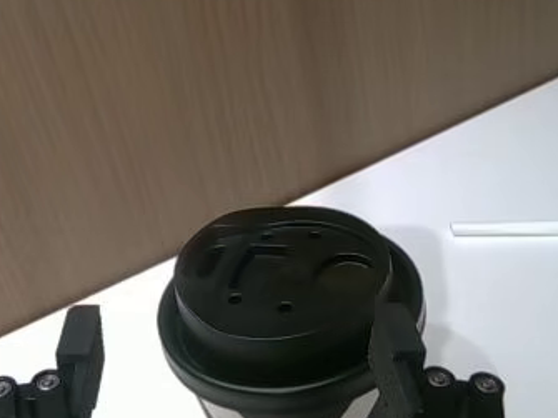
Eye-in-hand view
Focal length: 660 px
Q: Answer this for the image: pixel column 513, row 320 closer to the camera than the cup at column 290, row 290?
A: No.
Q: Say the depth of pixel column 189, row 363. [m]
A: About 0.187 meters.
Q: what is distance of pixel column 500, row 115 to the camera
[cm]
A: About 50.4 centimeters.
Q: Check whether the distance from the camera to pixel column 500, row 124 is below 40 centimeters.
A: No.
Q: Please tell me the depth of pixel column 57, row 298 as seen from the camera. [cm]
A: About 39.8 centimeters.
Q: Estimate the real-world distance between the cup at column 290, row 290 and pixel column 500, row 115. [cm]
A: About 36.2 centimeters.
